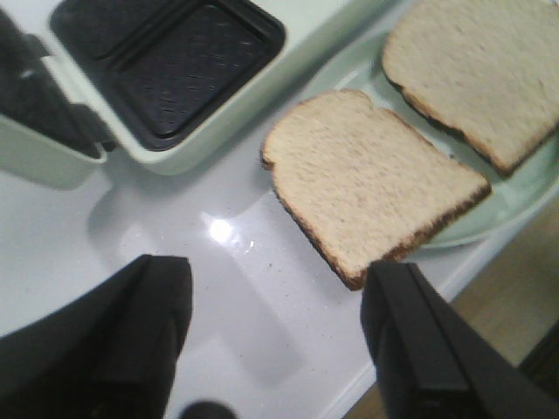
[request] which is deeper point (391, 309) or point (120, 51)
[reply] Point (120, 51)
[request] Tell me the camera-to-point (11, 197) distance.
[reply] 42.0 cm
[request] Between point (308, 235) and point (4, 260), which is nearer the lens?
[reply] Point (308, 235)
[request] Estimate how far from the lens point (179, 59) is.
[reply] 34.7 cm
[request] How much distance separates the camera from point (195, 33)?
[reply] 35.4 cm
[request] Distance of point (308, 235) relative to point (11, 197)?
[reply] 31.7 cm
